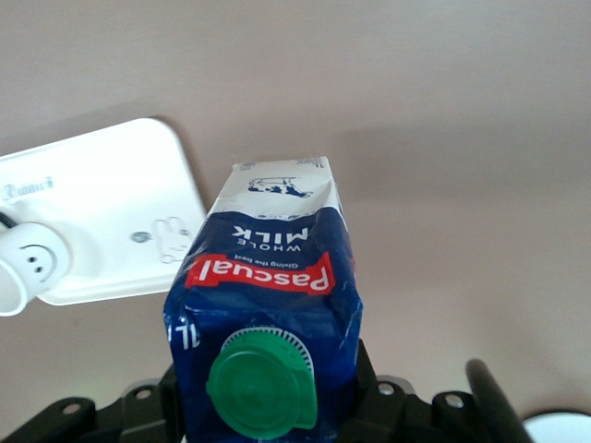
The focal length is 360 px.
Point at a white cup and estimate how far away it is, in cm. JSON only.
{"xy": [27, 269], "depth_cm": 42.1}
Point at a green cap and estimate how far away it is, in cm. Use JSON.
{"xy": [263, 383], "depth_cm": 10.8}
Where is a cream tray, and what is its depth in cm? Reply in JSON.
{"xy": [111, 185], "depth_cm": 43.7}
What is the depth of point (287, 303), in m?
0.120
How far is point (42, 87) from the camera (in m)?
0.401
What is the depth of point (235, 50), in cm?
35.6
